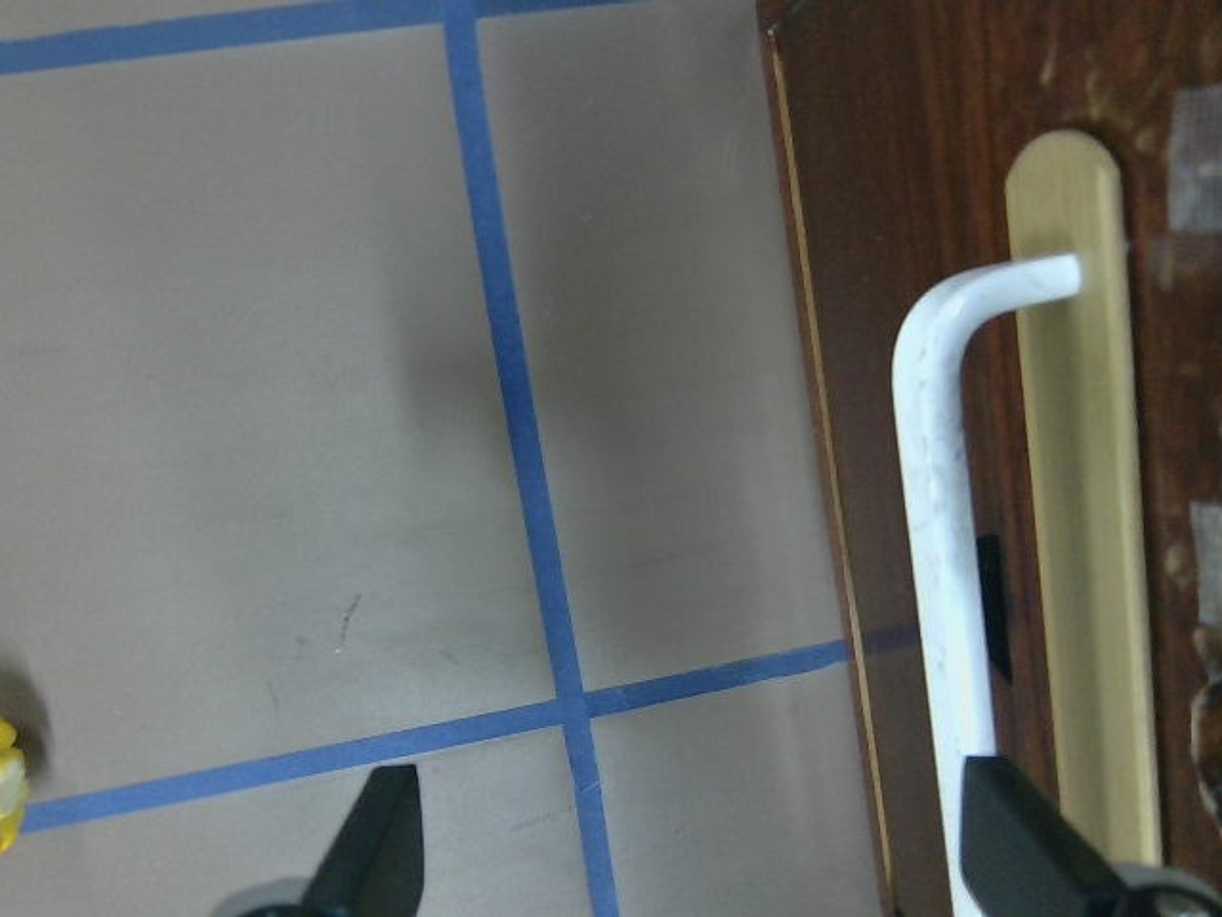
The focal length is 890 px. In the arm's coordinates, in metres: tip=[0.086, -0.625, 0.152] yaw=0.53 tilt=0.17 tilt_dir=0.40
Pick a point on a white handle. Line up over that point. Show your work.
White handle: pixel (936, 333)
Where the gripper would land: (581, 566)
Error right in the picture: about 0.044 m
Error up in the picture: about 0.079 m
Picture right, in the arm's axes = (cos(yaw), sin(yaw)) = (cos(0.53), sin(0.53)) = (0.863, 0.506)
Picture up, in the arm's axes = (-sin(yaw), cos(yaw)) = (-0.506, 0.863)
Move = error right * picture right + error up * picture up = 0.044 * (0.863, 0.506) + 0.079 * (-0.506, 0.863) = (-0.002, 0.090) m
New position = tip + move = (0.086, -0.625) + (-0.002, 0.090) = (0.084, -0.535) m
Length of the move = sqrt((-0.002)^2 + 0.090^2) = 0.090 m
Lined up to begin with (within 0.02 m)? 0.090 >= 0.02, so no
